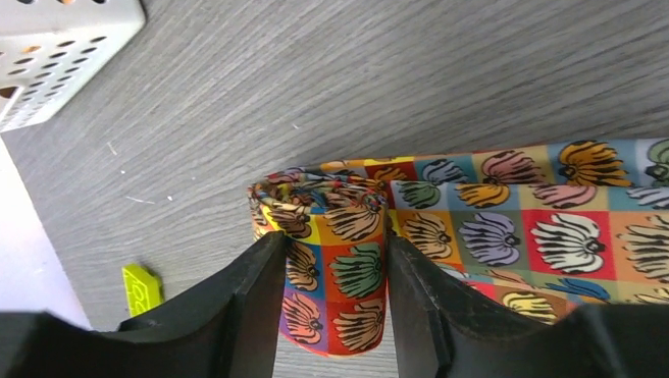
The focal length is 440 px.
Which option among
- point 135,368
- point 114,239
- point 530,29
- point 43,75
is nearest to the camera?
point 135,368

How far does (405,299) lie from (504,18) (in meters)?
0.082

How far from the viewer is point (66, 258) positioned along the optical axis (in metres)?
0.458

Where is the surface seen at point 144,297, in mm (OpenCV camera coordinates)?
(-141, 80, 328)

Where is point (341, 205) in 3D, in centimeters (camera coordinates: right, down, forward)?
(0.2, 0.5, 13.4)

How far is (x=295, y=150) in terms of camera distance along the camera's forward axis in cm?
19.3

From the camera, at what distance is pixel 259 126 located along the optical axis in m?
0.202

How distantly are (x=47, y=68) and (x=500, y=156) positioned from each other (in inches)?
9.00

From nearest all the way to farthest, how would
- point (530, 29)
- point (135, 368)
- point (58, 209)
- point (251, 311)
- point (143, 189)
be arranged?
1. point (135, 368)
2. point (251, 311)
3. point (530, 29)
4. point (143, 189)
5. point (58, 209)

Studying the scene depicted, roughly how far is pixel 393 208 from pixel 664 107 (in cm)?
8.4

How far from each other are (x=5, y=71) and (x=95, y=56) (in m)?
0.047

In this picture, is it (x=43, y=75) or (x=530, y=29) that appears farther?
(x=43, y=75)

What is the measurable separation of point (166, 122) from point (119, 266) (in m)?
0.180

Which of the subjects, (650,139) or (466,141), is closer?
(650,139)

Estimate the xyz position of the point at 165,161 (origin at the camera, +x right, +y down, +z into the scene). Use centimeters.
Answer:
(-10.1, -1.7, 26.6)

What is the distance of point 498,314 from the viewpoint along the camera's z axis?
7.8 centimetres

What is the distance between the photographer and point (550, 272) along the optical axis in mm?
127

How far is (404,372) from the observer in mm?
107

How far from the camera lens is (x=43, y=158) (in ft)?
1.328

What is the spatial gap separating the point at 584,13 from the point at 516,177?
0.154ft

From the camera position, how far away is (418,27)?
139mm

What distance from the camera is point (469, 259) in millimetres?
145

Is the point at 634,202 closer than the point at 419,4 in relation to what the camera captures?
Yes
